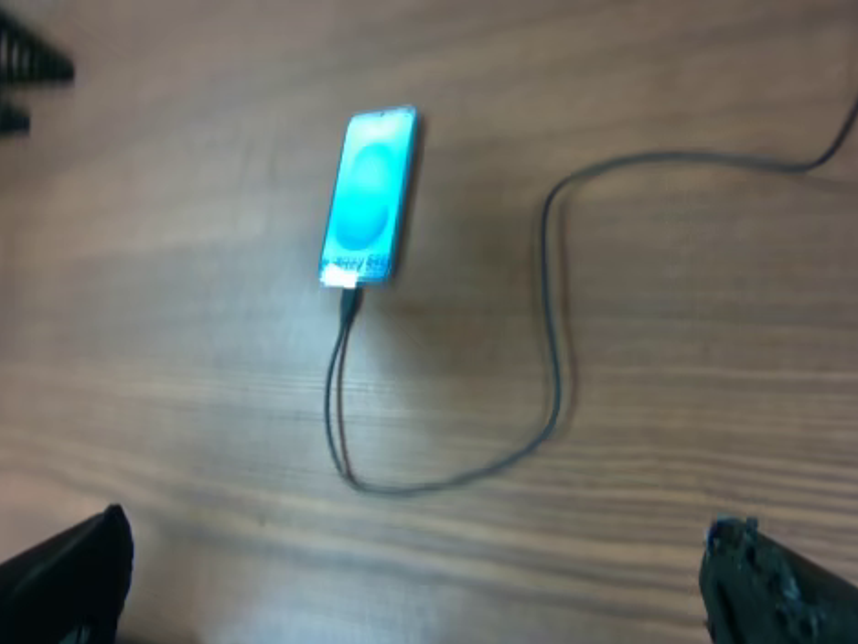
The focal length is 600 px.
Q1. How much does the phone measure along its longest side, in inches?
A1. about 6.0 inches

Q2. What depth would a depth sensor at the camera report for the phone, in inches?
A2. about 18.6 inches

